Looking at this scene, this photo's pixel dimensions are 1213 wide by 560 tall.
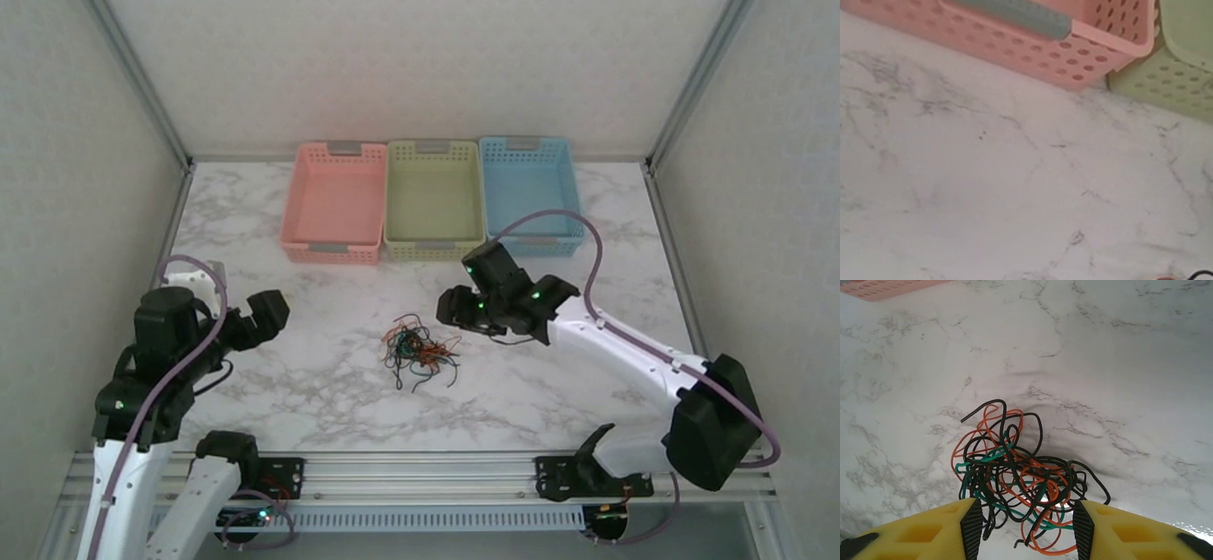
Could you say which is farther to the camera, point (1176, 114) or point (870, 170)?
point (1176, 114)

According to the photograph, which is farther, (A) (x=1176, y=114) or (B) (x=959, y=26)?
(A) (x=1176, y=114)

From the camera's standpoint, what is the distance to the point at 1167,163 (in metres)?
0.467

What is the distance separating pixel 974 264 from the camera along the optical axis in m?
0.355

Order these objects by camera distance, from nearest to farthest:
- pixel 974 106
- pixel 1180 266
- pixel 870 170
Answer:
pixel 870 170
pixel 974 106
pixel 1180 266

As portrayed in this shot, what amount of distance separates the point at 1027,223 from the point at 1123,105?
145 millimetres

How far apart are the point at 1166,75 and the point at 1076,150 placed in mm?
89

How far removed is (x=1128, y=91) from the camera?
1.504 ft

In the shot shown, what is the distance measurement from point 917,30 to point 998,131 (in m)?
0.089

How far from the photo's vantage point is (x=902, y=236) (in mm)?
342

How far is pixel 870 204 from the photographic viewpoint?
1.118 feet

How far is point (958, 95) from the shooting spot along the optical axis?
40.0cm

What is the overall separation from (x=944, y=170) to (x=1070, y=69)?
121 mm

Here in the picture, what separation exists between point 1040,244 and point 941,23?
164 millimetres

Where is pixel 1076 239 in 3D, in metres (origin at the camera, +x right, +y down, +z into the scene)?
(0.035, 0.071, 0.397)

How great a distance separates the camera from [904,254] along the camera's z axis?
0.337 m

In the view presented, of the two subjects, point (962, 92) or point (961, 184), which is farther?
point (962, 92)

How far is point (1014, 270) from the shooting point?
366 millimetres

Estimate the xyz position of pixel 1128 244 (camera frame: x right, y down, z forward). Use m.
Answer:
(0.077, 0.079, 0.416)

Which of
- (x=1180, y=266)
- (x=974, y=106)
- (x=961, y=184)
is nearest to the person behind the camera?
(x=961, y=184)

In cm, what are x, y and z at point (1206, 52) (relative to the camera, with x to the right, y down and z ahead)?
(17.2, -8.3, 54.1)

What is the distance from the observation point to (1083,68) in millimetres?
415

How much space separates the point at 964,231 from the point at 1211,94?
0.750 feet
